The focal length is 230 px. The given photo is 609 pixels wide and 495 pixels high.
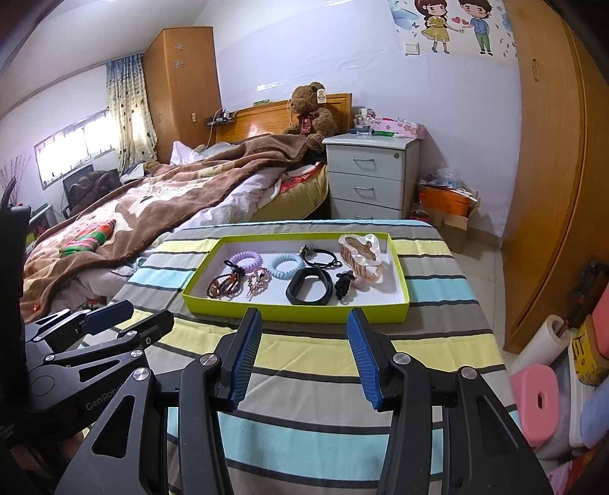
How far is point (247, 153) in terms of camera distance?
1.245 metres

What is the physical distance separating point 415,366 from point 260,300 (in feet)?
0.803

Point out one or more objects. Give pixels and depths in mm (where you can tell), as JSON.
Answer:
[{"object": "pink stool", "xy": [537, 403]}, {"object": "wooden wardrobe", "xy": [544, 171]}, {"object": "pink rhinestone clip", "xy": [258, 283], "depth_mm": 323}, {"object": "purple spiral hair tie", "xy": [246, 261]}, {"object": "black wristband", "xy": [309, 291], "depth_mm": 304}, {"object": "blue spiral hair tie", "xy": [283, 268]}]

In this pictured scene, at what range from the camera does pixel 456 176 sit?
1.072 meters

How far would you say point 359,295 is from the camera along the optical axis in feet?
0.947

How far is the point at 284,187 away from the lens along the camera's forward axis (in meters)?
1.013

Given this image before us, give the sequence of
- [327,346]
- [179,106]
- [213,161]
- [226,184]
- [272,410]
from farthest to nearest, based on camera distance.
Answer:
1. [179,106]
2. [213,161]
3. [226,184]
4. [327,346]
5. [272,410]

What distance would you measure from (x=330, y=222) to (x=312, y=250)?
0.114 m

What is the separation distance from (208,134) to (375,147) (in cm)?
179.5

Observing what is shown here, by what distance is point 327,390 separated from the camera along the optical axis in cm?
19.2

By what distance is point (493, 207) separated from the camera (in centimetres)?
102.9

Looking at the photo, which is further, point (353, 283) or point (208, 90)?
point (208, 90)

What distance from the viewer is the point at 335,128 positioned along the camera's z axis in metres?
1.191

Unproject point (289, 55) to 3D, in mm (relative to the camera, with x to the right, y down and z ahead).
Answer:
(-102, -1515, 1289)

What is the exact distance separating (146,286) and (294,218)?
0.781m

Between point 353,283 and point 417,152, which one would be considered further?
point 417,152

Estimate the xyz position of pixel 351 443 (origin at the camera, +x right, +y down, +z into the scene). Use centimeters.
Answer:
(4.0, 15.5, 14.5)

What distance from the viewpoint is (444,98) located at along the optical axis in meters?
0.911
